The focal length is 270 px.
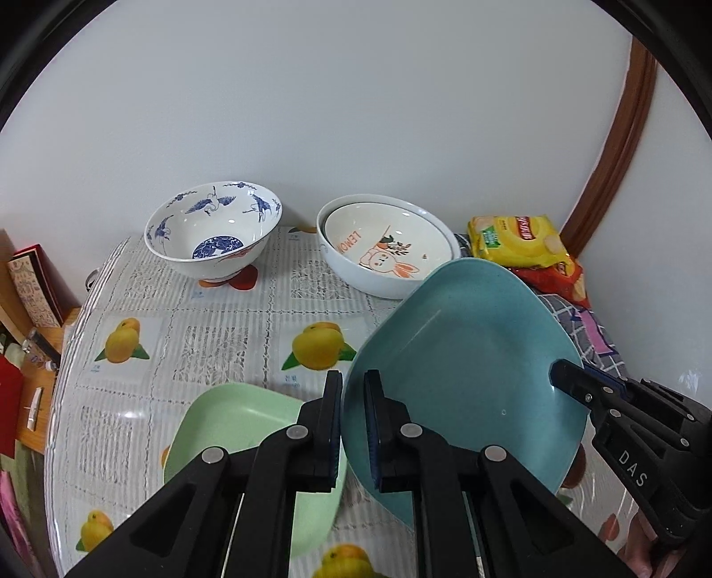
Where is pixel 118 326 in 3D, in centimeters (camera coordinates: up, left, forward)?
(-2.1, 29.5, 25.2)

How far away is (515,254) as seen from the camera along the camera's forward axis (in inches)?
15.06

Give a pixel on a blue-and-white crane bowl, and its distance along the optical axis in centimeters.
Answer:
[214,231], 35.7 centimeters

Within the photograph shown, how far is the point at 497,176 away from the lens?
41.5cm

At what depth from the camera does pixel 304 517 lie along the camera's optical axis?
0.176 meters

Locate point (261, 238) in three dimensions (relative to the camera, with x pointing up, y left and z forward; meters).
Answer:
(0.075, 0.096, 0.273)

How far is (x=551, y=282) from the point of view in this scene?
40.0cm

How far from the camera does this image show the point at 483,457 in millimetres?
64

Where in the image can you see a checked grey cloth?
(592, 329)

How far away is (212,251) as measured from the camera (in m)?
0.338

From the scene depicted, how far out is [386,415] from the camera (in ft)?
0.283

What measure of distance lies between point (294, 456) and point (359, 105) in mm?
406

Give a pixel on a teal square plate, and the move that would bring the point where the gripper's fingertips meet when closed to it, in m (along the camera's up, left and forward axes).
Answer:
(467,369), offset (0.000, -0.066, 0.013)

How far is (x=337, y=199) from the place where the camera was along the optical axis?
377mm

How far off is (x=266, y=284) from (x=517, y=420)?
311 mm

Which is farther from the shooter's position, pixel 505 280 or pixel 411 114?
pixel 411 114

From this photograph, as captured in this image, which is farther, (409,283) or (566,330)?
(566,330)

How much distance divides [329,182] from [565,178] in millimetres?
516

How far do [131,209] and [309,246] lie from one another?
1.092 feet

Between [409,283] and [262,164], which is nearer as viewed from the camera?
[409,283]

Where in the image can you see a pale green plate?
(232,427)
